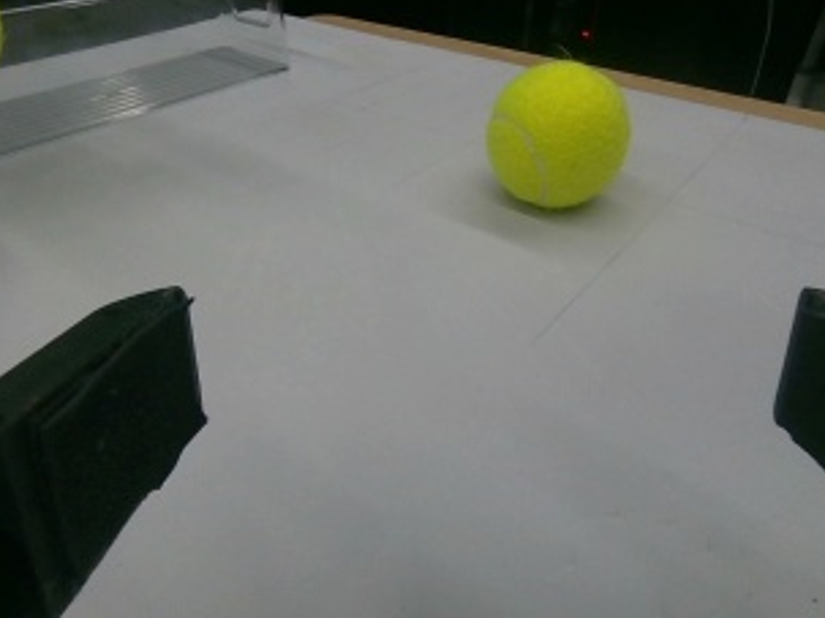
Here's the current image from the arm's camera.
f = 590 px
Question: As a diptych made by cutting this image in two, which panel shows the free ball, left or right?
[A] left
[B] right
Answer: [B] right

Question: Of left or right, which half of the picture contains the free ball?
[A] right
[B] left
Answer: [A] right

